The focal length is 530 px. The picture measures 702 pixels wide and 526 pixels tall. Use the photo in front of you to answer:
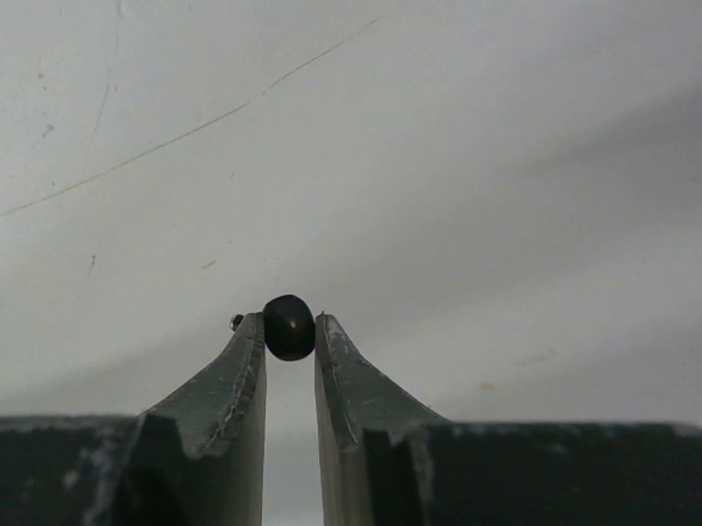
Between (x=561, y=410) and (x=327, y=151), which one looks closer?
(x=327, y=151)

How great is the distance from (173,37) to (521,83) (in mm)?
168

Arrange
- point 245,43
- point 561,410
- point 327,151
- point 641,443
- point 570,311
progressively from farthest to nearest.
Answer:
point 561,410, point 570,311, point 327,151, point 245,43, point 641,443

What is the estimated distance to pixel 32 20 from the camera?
23.0cm

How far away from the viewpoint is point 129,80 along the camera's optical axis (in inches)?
9.59

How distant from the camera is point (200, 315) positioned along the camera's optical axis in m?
0.29

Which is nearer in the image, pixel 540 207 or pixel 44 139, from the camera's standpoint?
pixel 44 139

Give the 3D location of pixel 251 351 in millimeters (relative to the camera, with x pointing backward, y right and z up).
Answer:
(-108, -21, -19)

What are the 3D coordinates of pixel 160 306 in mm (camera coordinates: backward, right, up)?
(-284, -107, -24)

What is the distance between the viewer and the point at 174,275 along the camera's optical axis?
0.28 metres

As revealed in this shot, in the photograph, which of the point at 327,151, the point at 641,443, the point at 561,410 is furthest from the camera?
the point at 561,410

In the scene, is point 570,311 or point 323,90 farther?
point 570,311

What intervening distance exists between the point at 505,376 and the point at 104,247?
9.45 inches

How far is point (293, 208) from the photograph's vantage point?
273 millimetres

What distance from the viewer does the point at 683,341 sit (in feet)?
1.05

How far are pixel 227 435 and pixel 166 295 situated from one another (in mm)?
234

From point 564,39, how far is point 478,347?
0.17 metres

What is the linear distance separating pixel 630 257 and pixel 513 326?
7.1cm

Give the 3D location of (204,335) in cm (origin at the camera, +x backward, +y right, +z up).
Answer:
(-29.3, -8.4, -4.2)

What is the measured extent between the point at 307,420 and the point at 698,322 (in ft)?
0.76

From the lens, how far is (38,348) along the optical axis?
28.7cm

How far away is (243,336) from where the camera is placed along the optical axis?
0.12 m

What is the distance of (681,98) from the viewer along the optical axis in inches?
10.74
